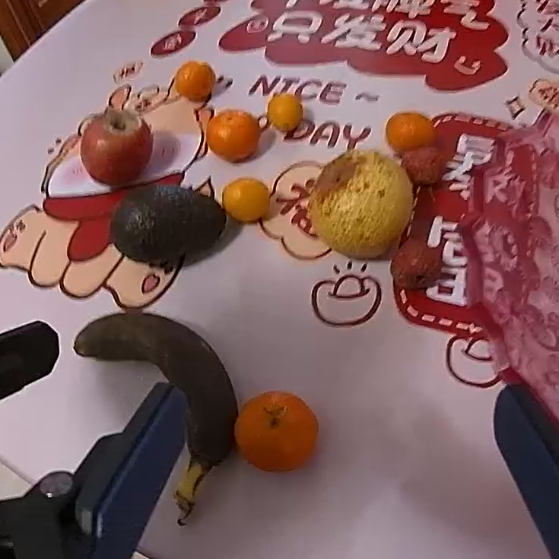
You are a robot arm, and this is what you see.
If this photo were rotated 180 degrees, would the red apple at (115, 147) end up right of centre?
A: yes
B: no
A
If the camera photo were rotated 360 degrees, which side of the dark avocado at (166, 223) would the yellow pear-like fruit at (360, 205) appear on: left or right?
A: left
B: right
B
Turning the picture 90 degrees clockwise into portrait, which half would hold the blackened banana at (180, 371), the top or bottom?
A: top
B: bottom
A
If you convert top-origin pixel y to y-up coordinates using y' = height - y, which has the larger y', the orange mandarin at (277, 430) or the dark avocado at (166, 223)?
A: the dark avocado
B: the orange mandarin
A
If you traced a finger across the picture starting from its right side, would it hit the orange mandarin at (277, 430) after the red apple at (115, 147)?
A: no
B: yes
A
